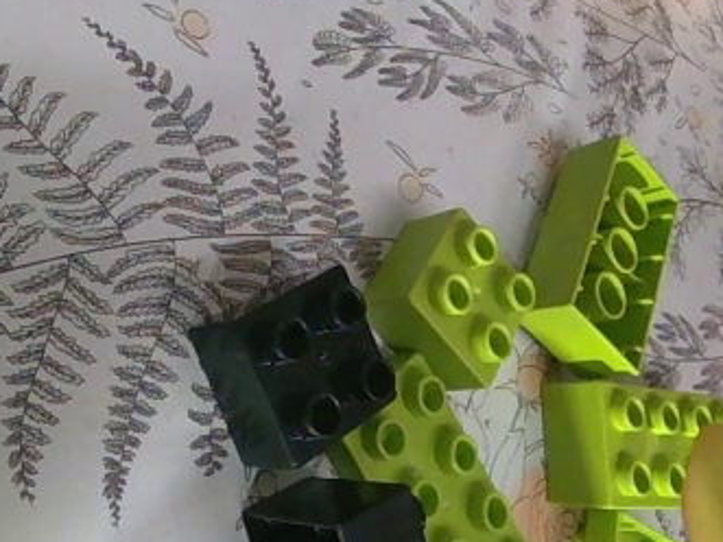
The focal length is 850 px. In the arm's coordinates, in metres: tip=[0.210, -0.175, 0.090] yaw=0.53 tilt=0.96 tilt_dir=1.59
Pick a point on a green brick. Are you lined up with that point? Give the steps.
Green brick: at (418, 446)
Going straight down, the gripper lands at: (15, 477)
Gap right in the image ~ 0.090 m
Gap up in the image ~ 0.005 m
Image right, in the arm's axes = (cos(yaw), sin(yaw)) = (cos(0.53), sin(0.53)) = (0.863, 0.506)
Image up, in the arm's axes = (-sin(yaw), cos(yaw)) = (-0.506, 0.863)
Move = gap right * image right + gap up * image up = 0.090 * (0.863, 0.506) + 0.005 * (-0.506, 0.863) = (0.075, 0.050) m
Goal = tip + move = (0.210, -0.175) + (0.075, 0.050) = (0.285, -0.125) m
Length of the move = sqrt(0.075**2 + 0.050**2) = 0.090 m
Lined up (within 0.02 m)? 0.090 >= 0.02, so no
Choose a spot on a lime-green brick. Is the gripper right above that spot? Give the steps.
Lime-green brick: at (621, 442)
Going straight down, the gripper lands at: (15, 477)
Gap right in the image ~ 0.154 m
Gap up in the image ~ 0.006 m
Image right, in the arm's axes = (cos(yaw), sin(yaw)) = (cos(0.53), sin(0.53)) = (0.863, 0.506)
Image up, in the arm's axes = (-sin(yaw), cos(yaw)) = (-0.506, 0.863)
Move = gap right * image right + gap up * image up = 0.154 * (0.863, 0.506) + 0.006 * (-0.506, 0.863) = (0.130, 0.083) m
Goal = tip + move = (0.210, -0.175) + (0.130, 0.083) = (0.340, -0.092) m
Length of the move = sqrt(0.130**2 + 0.083**2) = 0.154 m
Lined up (within 0.02 m)? 0.154 >= 0.02, so no
